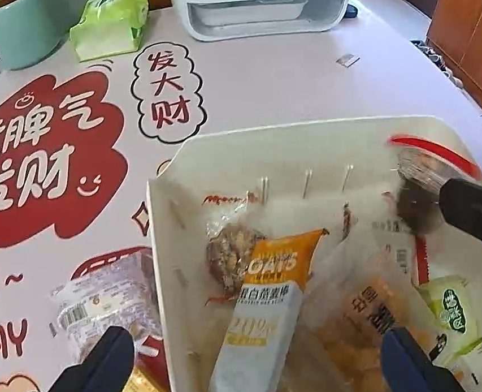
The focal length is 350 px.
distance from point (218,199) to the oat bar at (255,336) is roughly 5 inches
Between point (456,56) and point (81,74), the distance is 79 inches.
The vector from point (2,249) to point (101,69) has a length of 11 inches.
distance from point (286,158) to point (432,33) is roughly 84 inches
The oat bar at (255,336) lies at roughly 7 inches from the camera.
